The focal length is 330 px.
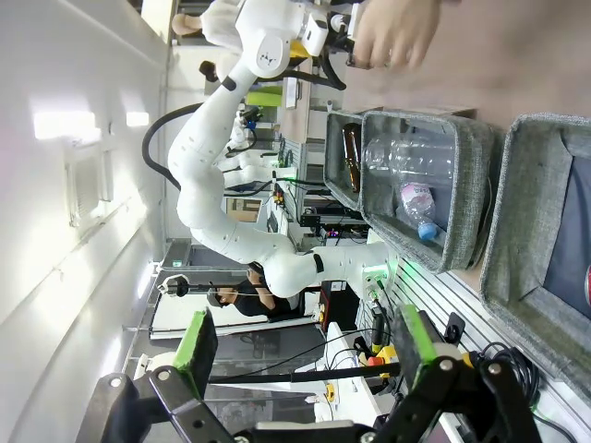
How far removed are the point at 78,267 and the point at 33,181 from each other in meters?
1.032

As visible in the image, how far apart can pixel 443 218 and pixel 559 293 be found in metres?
0.269

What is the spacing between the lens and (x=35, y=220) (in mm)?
2034

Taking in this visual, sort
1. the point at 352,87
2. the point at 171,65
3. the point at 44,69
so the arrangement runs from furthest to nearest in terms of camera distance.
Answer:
1. the point at 171,65
2. the point at 44,69
3. the point at 352,87

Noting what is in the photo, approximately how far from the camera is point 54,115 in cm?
217.3

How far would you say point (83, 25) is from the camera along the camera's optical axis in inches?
92.54

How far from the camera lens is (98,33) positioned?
2691 mm

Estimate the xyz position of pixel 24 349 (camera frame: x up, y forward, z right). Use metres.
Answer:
(-0.882, 1.735, -1.974)

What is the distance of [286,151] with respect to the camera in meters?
2.739

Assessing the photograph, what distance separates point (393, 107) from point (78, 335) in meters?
3.242

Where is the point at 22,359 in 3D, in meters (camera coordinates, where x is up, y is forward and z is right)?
(-0.946, 1.686, -1.968)

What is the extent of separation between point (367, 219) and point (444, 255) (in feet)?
0.886

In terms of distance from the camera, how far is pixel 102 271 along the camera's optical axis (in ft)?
10.662

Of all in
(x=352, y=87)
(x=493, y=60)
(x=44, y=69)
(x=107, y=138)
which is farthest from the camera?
(x=107, y=138)

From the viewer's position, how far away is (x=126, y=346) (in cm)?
367.5

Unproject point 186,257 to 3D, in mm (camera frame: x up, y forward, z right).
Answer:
(-491, 5304, -1810)

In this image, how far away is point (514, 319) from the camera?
11.96 inches

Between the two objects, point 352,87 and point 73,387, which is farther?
point 73,387

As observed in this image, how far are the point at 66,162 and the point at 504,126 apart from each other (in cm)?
315.9

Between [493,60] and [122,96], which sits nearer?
[493,60]

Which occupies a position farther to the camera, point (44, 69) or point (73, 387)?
point (73, 387)

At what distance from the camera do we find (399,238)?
22.84 inches

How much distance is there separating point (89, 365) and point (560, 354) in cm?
362.4
